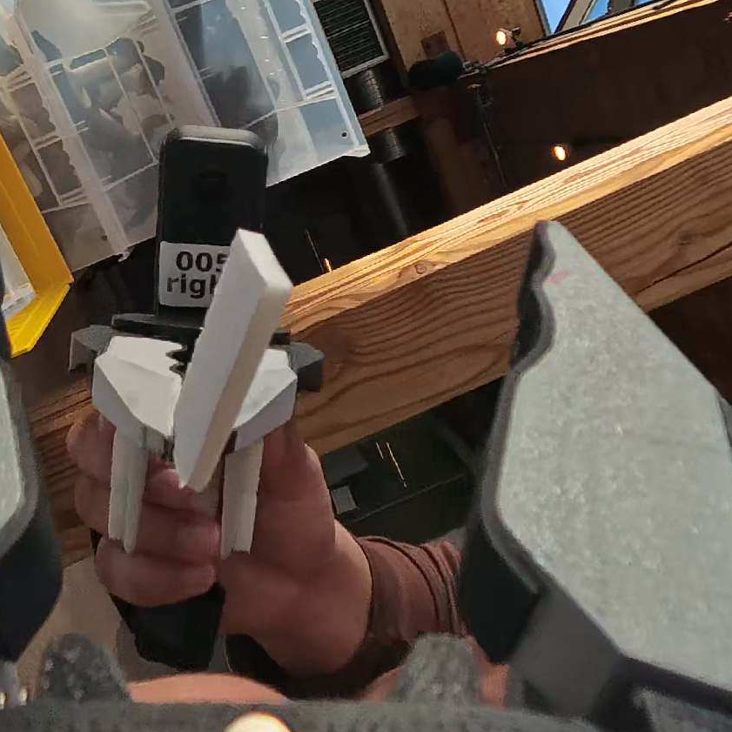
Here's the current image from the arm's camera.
Question: How far into the scene is the spot at pixel [541, 205], counting from the camera? Give it in mm. Just the number.
Answer: 895

Question: How far into the scene is the spot at pixel [693, 404], counting from the camera? Give it in mm. Just the number.
Answer: 93

Question: How far into the scene is the spot at pixel [164, 384], counting from the camera? Give it in mm. Just the number.
Answer: 185

Question: How far into the scene is the spot at pixel [128, 66], counting from the camera? Give it in mm. Just the number.
Answer: 796

Question: How far into the scene is the spot at pixel [582, 627], counting from the camera? Give it in mm. Just the number.
Answer: 70

Question: How far into the scene is the spot at pixel [190, 656], counting from the camera? Give it in mm. Just the number.
Answer: 273

Question: Checking: how far is the spot at pixel [582, 627] from the spot at pixel [541, 205]? Give it in mm. Just the number.
Answer: 878

